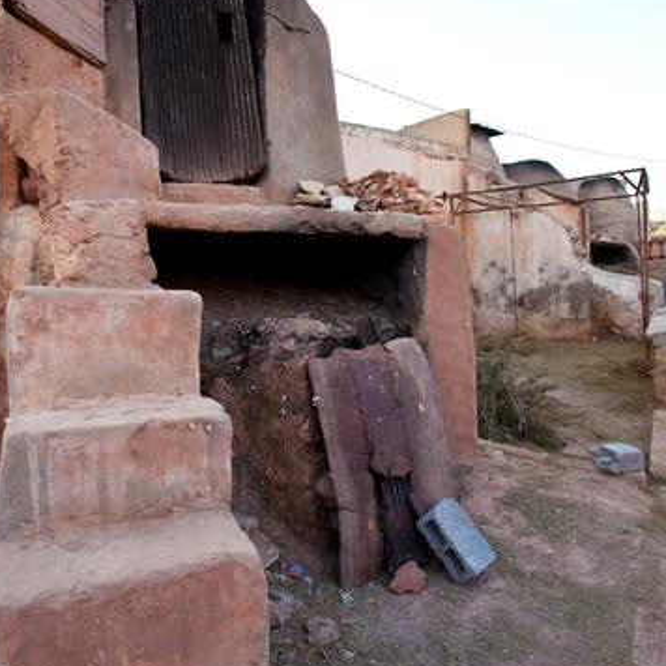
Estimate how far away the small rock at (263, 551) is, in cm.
269.6
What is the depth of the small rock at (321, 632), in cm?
225.8
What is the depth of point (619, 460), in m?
3.832
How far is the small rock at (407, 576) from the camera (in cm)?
255.5
